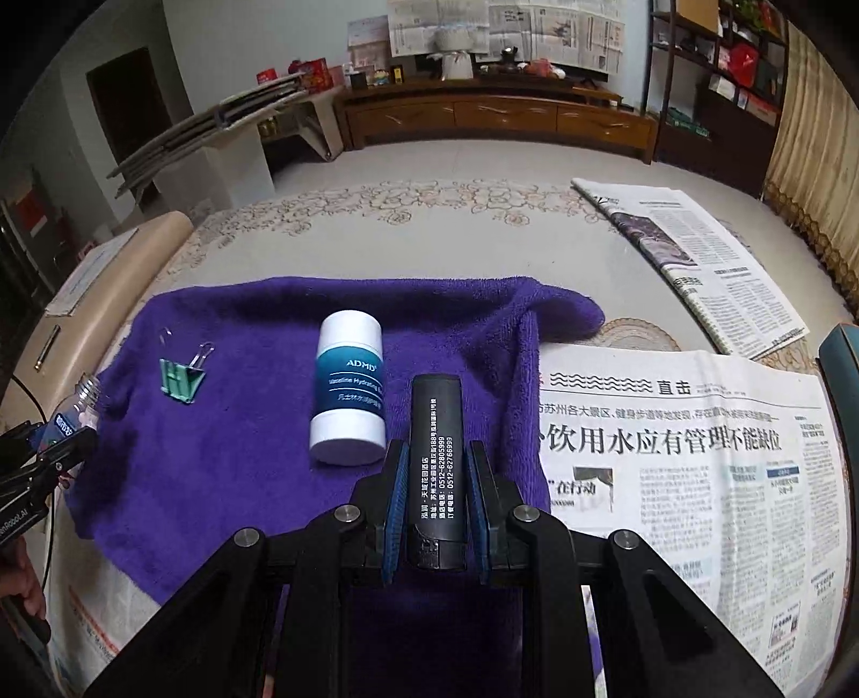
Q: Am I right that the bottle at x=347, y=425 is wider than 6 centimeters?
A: no
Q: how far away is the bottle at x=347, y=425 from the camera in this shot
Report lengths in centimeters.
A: 13.5 centimeters
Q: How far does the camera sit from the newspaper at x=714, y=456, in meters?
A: 0.137 meters
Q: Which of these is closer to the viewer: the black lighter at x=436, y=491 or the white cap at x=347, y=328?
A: the black lighter
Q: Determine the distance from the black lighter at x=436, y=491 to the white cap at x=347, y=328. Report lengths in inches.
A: 3.9 inches
